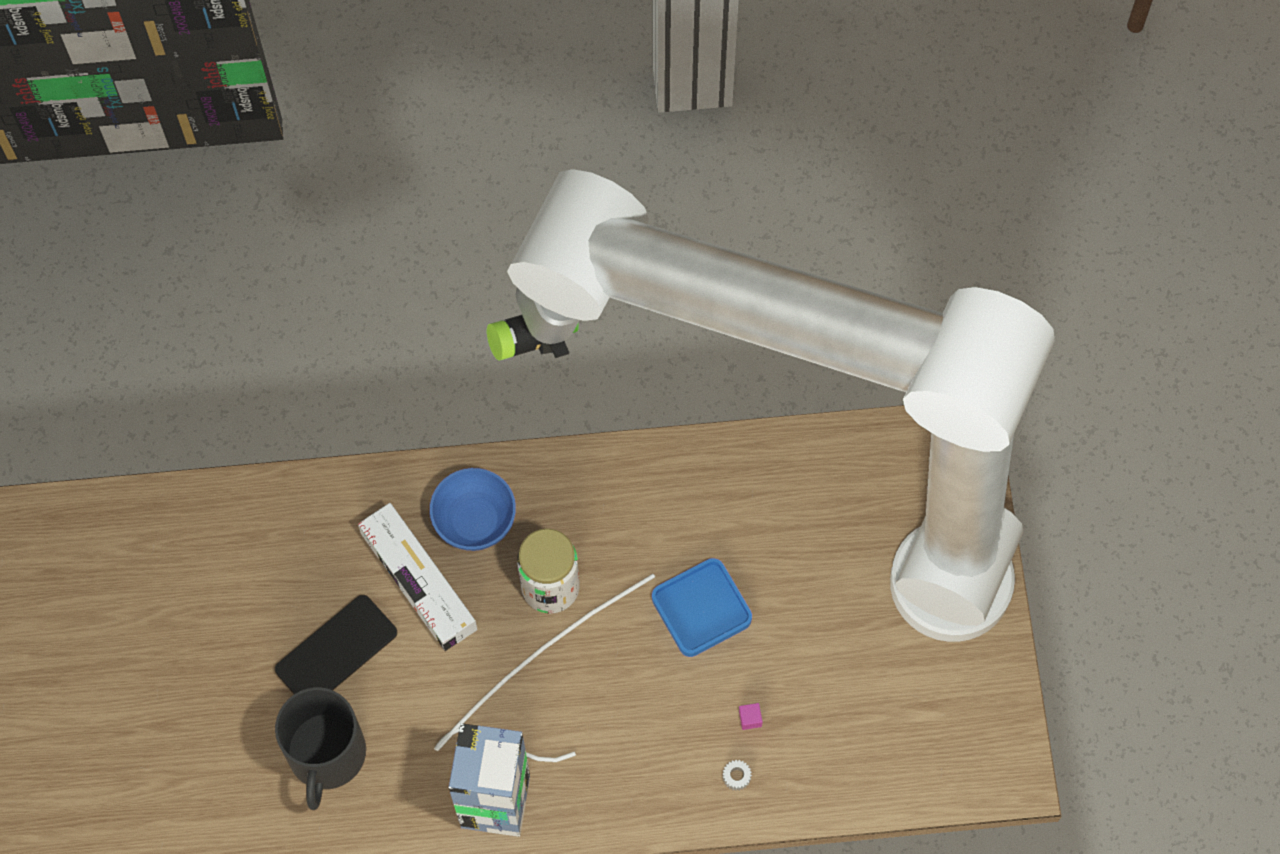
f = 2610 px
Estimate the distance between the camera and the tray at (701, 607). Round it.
around 3.1m
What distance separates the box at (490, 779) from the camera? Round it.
around 2.8m
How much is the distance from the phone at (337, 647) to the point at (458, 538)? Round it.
around 0.2m
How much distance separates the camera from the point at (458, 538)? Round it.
around 3.1m
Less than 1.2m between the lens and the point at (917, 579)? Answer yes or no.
no
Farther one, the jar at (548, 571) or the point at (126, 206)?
the point at (126, 206)
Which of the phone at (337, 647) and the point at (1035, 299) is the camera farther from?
the point at (1035, 299)
